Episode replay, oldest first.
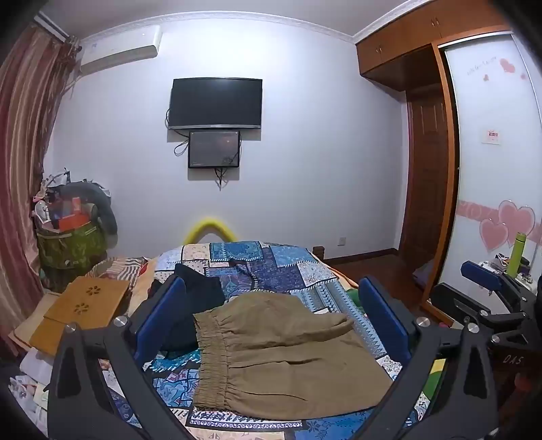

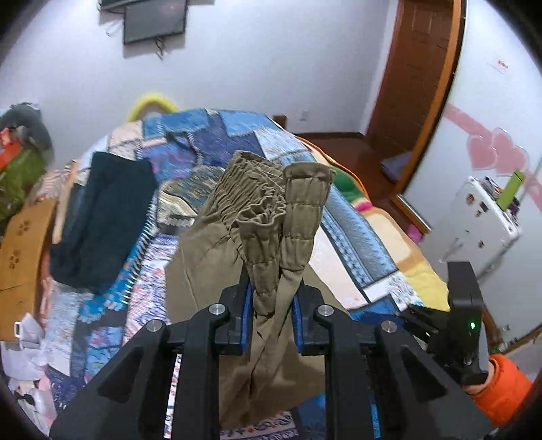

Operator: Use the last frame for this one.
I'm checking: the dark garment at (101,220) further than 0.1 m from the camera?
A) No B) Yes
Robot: B)
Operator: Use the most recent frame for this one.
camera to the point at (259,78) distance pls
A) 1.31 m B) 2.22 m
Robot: A)
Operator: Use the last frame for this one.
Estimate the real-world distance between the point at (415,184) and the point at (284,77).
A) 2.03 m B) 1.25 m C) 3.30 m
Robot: B)
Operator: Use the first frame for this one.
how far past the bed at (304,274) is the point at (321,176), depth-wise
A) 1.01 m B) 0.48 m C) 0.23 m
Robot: A)
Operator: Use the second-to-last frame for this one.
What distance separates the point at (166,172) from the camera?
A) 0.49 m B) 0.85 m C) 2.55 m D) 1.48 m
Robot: D)
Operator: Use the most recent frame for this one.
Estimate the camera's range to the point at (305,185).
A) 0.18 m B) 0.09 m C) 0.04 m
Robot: B)
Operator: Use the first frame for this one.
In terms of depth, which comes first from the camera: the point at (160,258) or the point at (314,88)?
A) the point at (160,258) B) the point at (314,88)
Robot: A)
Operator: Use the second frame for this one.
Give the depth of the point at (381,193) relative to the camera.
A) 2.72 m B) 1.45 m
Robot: B)
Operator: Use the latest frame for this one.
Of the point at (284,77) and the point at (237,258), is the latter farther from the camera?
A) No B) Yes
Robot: A)
